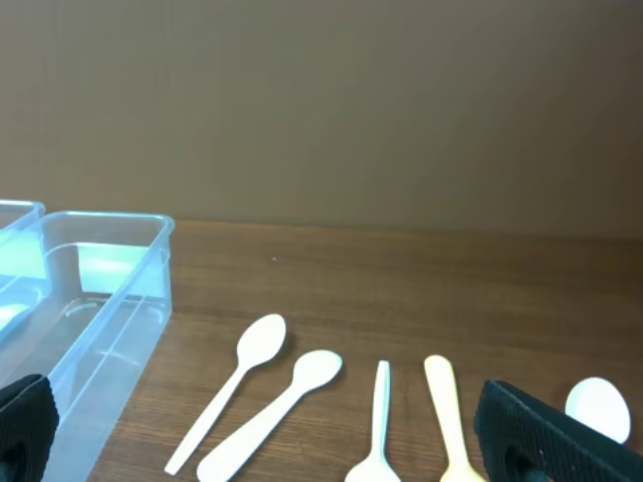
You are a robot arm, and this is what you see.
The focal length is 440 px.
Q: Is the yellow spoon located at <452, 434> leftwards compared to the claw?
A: nope
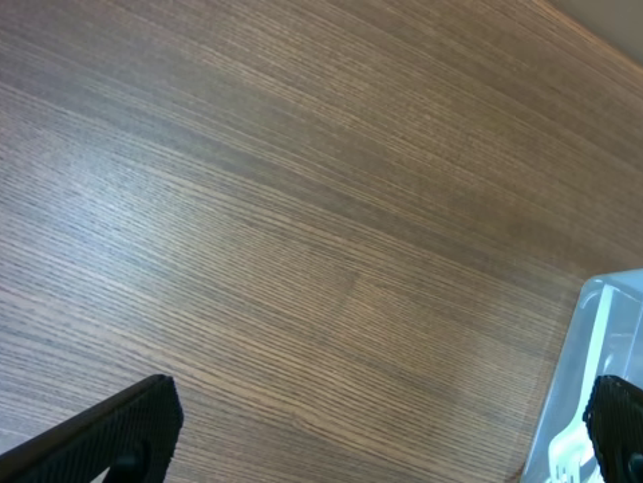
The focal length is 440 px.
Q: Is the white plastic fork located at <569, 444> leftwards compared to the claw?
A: nope
